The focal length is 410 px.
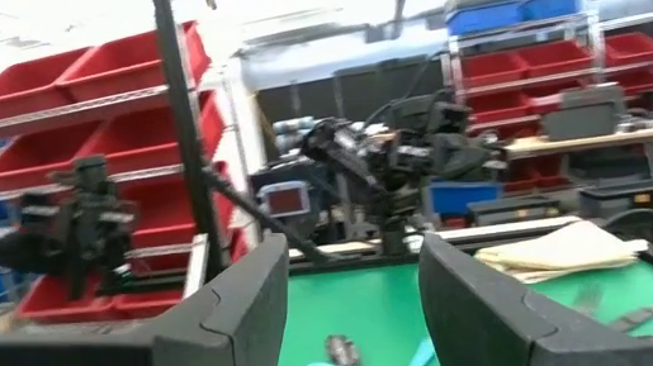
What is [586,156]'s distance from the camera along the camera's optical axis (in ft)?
11.827

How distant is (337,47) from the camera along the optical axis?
16.730 feet

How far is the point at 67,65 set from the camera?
7.120 ft

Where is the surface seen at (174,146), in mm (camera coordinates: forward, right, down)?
(1761, -666, -160)

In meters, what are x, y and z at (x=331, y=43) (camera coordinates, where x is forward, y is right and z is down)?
(5.116, 0.057, -1.751)

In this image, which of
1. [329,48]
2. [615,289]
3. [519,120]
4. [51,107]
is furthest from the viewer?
[329,48]

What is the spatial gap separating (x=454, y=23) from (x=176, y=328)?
5114 mm

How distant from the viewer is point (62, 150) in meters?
2.097

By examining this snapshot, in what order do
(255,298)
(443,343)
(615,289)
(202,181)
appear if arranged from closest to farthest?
(255,298), (443,343), (615,289), (202,181)

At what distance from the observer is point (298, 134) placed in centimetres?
310.7

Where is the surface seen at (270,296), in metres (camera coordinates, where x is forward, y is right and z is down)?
(0.080, -0.011, 0.022)

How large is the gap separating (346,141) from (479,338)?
757mm

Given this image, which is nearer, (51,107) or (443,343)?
(443,343)

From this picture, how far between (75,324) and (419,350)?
229.3cm

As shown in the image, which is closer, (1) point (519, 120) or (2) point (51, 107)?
(2) point (51, 107)

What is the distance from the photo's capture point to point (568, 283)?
1.954 feet

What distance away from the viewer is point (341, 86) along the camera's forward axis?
199.74 inches

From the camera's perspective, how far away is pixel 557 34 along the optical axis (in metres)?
4.551

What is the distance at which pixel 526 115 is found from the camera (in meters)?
4.167

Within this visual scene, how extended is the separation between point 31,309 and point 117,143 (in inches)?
45.11

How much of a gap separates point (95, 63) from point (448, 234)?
1984 mm

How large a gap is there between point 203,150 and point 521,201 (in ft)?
8.596

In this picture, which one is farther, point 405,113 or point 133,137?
point 133,137
